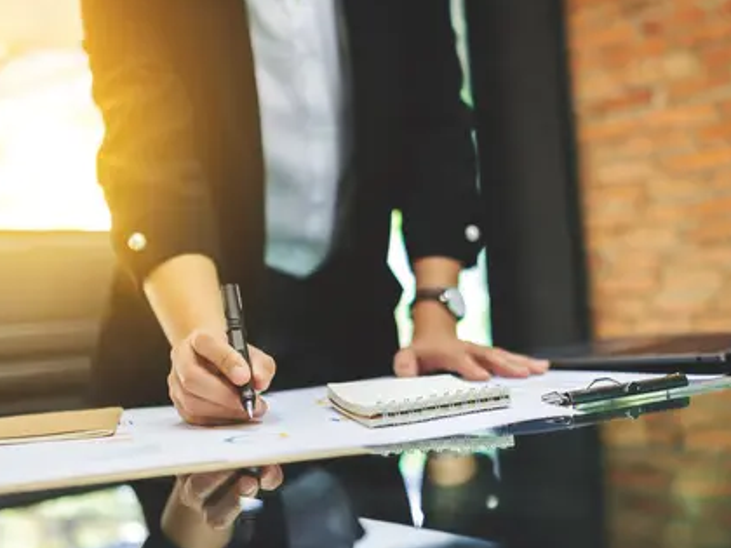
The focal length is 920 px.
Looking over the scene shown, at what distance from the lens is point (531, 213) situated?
11.8 ft

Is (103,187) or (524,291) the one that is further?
(524,291)

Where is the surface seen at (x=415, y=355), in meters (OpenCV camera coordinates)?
(0.06, 0.10, 1.15)

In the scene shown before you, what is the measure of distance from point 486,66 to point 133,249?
288cm

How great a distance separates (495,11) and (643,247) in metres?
1.13

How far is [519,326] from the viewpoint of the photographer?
12.0ft

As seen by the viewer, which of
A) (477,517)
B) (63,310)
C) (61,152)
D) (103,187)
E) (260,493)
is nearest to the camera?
(477,517)

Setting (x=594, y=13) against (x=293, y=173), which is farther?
(x=594, y=13)

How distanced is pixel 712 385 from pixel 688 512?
48 centimetres

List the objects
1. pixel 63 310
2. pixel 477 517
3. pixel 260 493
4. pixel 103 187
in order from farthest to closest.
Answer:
1. pixel 63 310
2. pixel 103 187
3. pixel 260 493
4. pixel 477 517

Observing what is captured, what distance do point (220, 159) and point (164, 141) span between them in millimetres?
145

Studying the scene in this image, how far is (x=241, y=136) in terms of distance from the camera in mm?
1285

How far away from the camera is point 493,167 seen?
3726 millimetres

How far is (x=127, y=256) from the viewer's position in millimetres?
1088

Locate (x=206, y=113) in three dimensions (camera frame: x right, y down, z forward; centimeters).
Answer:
(-22, -23, 130)

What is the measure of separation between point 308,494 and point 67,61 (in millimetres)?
2986

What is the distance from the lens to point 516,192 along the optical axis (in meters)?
3.66

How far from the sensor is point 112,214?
111 cm

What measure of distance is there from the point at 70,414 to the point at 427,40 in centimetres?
90

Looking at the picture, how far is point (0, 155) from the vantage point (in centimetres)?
303

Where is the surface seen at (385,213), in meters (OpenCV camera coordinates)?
(0.03, -0.09, 1.42)

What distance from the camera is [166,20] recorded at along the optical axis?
49.6 inches
